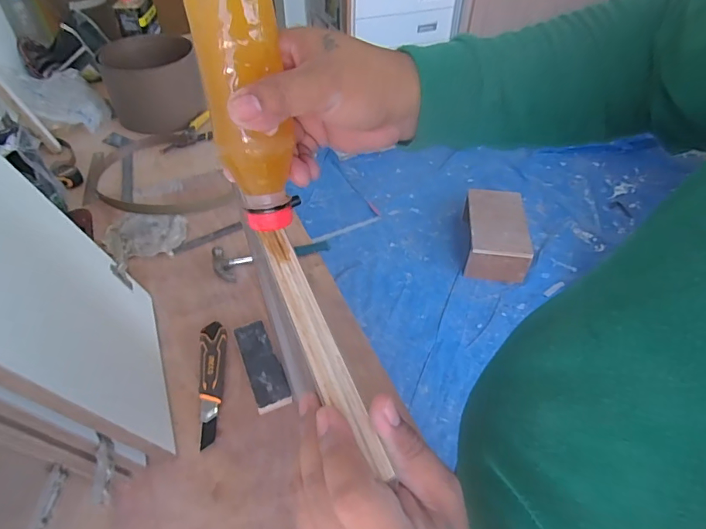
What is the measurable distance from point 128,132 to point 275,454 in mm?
1117

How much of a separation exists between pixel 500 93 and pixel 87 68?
5.647ft

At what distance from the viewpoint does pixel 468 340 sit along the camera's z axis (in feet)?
5.131

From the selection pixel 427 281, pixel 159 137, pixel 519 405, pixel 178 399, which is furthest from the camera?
pixel 427 281

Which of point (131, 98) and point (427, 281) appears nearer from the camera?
point (131, 98)

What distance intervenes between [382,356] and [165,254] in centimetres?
84.8

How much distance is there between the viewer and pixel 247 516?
616 millimetres

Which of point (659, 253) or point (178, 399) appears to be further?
point (178, 399)

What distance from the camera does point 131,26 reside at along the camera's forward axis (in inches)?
59.05

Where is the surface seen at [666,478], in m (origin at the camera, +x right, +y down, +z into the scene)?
(0.139, 0.095, 0.196)

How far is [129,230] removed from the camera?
100.7cm

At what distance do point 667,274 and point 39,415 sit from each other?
0.612m

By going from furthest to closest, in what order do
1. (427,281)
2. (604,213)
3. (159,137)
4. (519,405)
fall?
1. (604,213)
2. (427,281)
3. (159,137)
4. (519,405)

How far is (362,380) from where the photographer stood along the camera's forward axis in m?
0.756

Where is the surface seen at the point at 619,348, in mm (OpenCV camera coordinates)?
(134, 42, 223)

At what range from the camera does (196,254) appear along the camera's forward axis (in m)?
0.970

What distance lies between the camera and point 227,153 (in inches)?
10.78

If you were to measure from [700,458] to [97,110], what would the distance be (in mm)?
1578

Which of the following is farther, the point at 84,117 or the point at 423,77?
the point at 84,117

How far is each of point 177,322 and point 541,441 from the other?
74.2 cm

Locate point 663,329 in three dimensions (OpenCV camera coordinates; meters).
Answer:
(0.141, 0.030, 0.201)

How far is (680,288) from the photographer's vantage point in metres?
0.195

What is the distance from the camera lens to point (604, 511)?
0.723 ft
